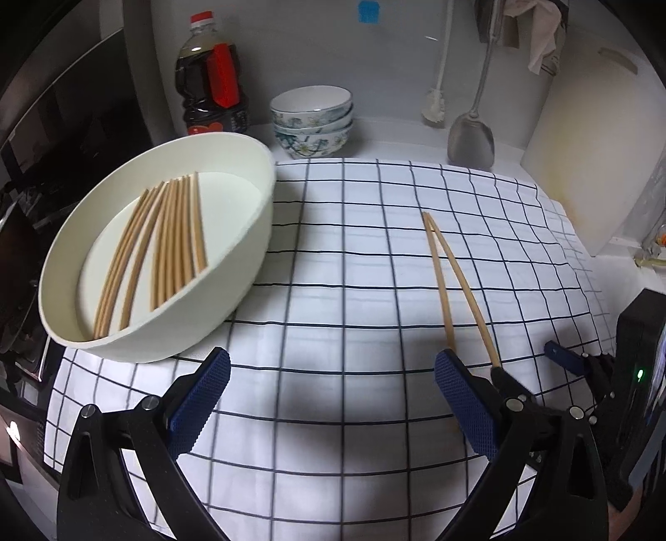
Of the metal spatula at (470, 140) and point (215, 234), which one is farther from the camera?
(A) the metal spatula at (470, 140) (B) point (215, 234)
A
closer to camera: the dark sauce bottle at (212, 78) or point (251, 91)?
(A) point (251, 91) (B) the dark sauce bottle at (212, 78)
B
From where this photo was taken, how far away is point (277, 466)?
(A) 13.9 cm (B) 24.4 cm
A
